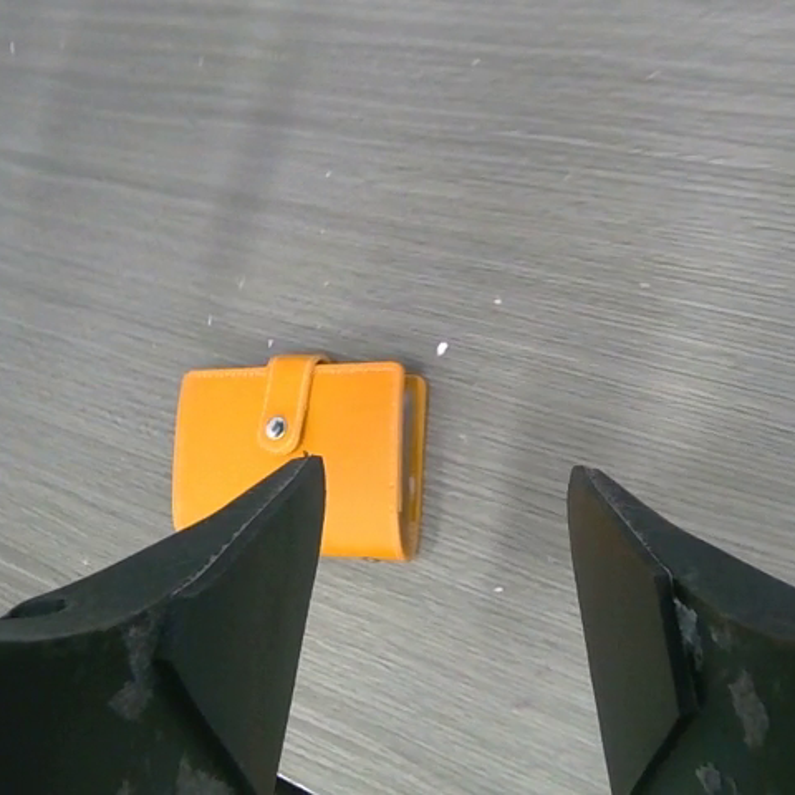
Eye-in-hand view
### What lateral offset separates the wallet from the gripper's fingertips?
Close to 64 millimetres left.

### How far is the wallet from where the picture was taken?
Approximately 286 millimetres.

